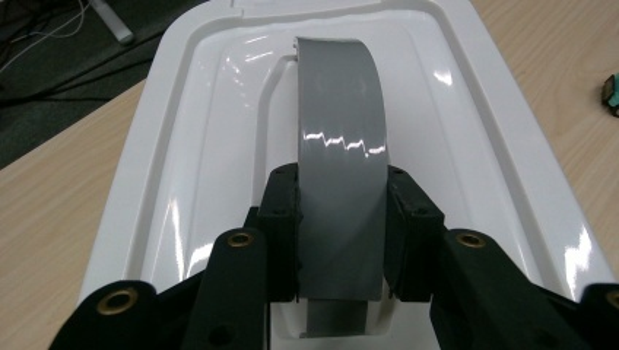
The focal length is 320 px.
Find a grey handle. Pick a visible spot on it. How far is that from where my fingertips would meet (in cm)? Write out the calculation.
Where the fingertips would meet: pixel (336, 196), depth ~ 11.4 cm
Grey handle: pixel (339, 175), depth ~ 9.2 cm
Ahead = object depth - fingertip depth = 9.2 - 11.4 = -2.2 cm
Right of the fingertips ~ -0.1 cm
Down from the fingertips ~ -0.7 cm
Distance = sqrt(ahead**2 + right**2 + down**2) = sqrt((-2.2)**2 + (-0.1)**2 + (-0.7)**2) = 2.3 cm
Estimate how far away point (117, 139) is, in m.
0.32
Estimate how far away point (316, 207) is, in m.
0.09
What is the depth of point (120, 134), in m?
0.33
